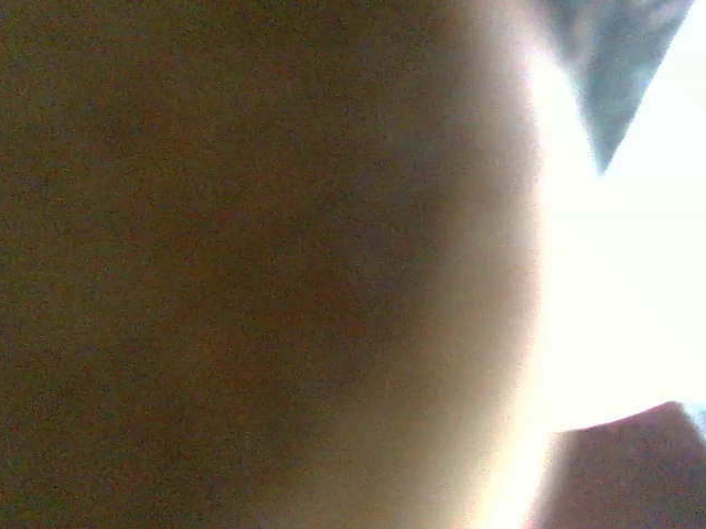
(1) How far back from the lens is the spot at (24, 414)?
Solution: 0.020 m
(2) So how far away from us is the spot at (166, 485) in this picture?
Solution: 0.021 m
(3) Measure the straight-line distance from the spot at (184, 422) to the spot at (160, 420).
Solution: 0.001 m
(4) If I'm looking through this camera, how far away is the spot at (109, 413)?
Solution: 0.020 m
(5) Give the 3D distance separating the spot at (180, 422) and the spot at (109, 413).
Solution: 0.003 m
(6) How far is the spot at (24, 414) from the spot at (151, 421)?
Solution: 0.005 m
